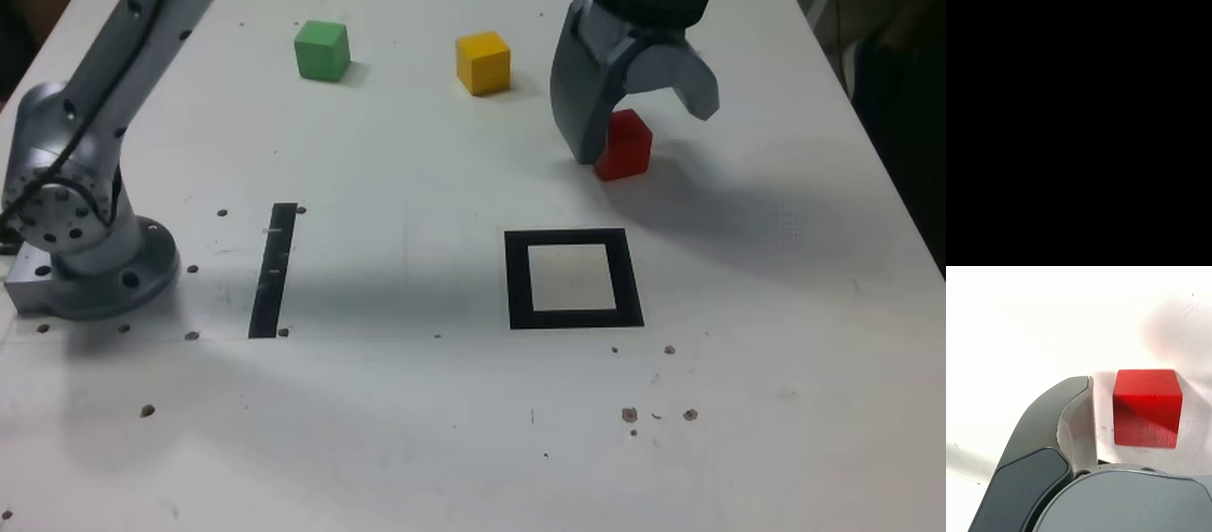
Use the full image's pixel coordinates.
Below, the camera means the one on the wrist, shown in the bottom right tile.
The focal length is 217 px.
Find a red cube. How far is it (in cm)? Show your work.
Location: (1147, 407)
Endpoints: (1113, 409), (1181, 409)
Size in pixels = 1181 - 1113 = 68 px
Real size ≈ 3.6 cm
Distance from the camera = focal length × real size / size in pixels = 217 × 3.6 / 68 = 11.5 cm
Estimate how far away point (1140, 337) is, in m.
0.148
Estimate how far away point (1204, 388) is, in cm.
15.7
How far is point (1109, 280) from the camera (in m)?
0.134
